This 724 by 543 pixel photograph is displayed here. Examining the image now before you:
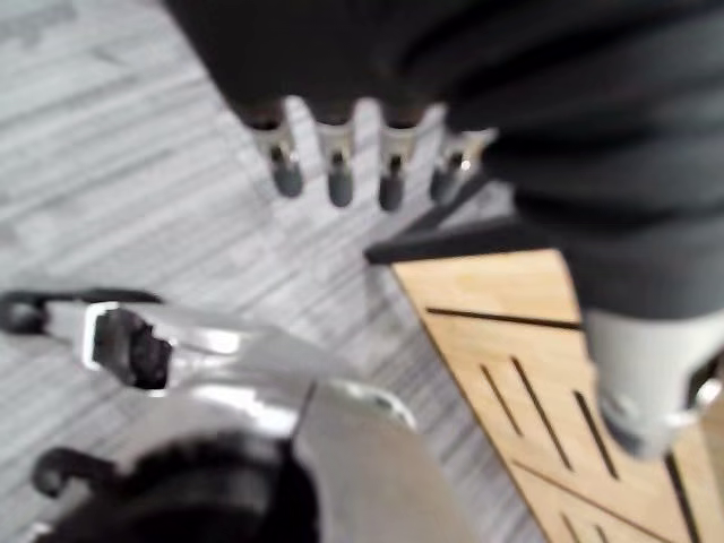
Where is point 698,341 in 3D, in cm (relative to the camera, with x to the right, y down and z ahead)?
(8.2, 1.5, 8.6)

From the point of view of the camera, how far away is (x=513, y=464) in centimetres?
76.1

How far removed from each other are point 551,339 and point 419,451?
1.171 feet

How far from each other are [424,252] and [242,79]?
0.510m

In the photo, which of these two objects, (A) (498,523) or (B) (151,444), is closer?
(B) (151,444)

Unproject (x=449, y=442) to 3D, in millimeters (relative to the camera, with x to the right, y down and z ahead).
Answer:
(175, 367, 778)

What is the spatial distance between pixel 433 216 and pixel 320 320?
352mm

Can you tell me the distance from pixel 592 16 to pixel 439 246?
1.641ft

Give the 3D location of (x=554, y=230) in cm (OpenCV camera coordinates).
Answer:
(4.3, -1.2, 8.2)

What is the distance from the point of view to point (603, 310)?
0.293ft

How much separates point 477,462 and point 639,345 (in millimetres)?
849

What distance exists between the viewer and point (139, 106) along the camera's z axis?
530 millimetres

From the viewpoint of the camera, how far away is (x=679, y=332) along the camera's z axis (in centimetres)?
8.4

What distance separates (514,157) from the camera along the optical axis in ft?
0.251

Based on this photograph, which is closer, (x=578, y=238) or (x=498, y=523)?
(x=578, y=238)

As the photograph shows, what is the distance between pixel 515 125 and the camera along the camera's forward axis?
0.062m

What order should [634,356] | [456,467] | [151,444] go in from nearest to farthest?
[634,356] → [151,444] → [456,467]

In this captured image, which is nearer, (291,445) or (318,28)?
(318,28)

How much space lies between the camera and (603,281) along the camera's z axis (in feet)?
0.267

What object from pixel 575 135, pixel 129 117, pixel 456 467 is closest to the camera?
pixel 575 135

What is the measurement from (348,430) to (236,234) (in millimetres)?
511

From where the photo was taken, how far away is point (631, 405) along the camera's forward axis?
0.370 ft

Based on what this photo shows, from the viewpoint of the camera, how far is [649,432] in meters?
0.119
